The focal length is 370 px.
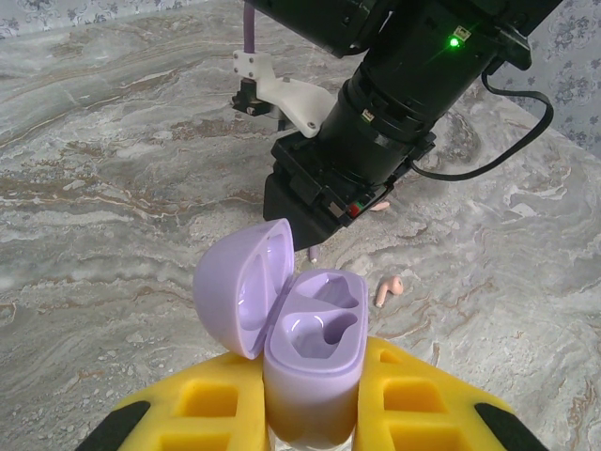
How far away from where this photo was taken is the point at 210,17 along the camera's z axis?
0.508m

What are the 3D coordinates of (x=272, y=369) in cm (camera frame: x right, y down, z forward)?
(-0.6, 2.6, 6.6)

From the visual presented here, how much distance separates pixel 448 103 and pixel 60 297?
271 mm

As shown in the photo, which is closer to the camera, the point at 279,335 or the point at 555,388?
the point at 279,335

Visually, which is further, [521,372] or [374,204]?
[521,372]

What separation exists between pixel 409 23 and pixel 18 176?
307 mm

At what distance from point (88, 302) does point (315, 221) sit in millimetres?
163

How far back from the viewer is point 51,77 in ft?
1.193

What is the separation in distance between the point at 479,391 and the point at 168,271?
0.823 feet

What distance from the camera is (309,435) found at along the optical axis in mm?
71

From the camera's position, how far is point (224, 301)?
0.067 m

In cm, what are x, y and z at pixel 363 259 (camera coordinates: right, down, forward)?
(5.2, 3.0, 32.7)

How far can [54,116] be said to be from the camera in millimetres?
336

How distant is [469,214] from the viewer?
398 mm

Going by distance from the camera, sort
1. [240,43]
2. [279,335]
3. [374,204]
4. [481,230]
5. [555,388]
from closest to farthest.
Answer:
[279,335]
[374,204]
[555,388]
[481,230]
[240,43]

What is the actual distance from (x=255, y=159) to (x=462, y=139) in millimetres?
283

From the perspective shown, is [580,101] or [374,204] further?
[580,101]

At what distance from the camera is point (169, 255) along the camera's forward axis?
0.284m

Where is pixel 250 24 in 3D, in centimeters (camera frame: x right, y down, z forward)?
(-3.4, -12.5, 22.8)

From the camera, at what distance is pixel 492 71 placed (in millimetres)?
190

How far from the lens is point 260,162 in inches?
14.41

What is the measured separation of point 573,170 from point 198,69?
51.4 centimetres

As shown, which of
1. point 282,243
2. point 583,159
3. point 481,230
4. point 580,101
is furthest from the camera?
point 580,101
